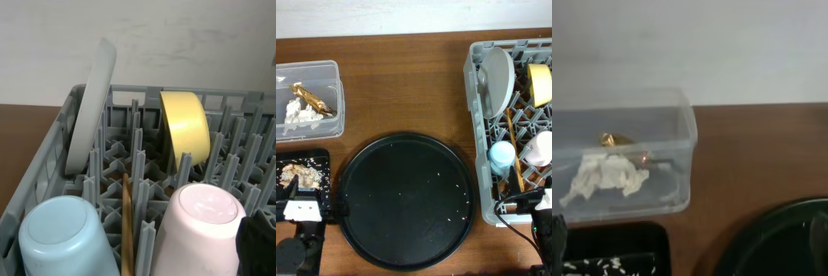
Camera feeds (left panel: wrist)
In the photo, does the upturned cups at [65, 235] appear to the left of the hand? yes
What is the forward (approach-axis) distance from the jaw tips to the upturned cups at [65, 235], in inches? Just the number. 2.2
